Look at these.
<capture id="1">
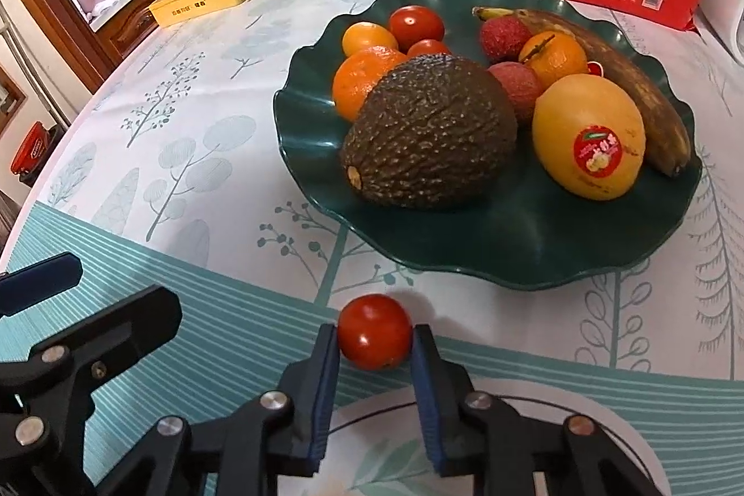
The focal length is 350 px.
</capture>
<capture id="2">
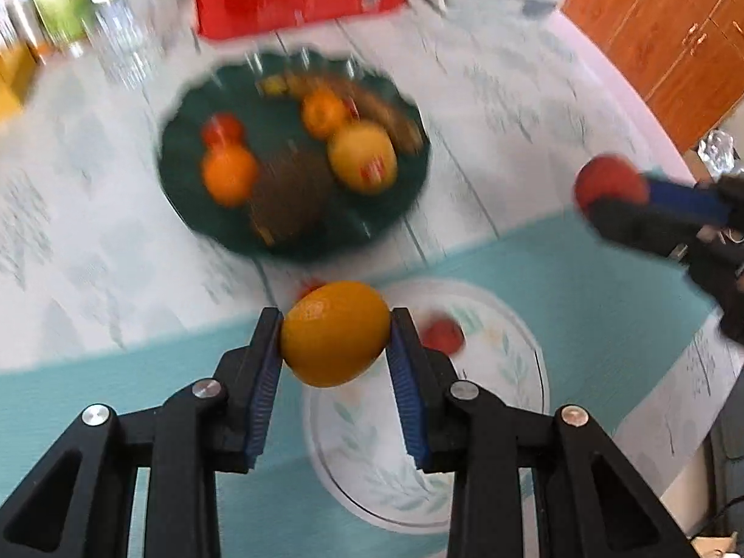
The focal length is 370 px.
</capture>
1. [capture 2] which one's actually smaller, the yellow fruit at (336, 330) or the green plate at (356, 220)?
the yellow fruit
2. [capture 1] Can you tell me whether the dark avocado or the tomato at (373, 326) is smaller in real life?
the tomato
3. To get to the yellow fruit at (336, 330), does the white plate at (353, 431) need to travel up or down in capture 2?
up
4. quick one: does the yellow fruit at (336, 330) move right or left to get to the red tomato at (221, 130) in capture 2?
left
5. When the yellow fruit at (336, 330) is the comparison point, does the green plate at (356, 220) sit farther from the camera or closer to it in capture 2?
farther
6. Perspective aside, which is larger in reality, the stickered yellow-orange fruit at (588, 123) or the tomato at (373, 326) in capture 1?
the stickered yellow-orange fruit
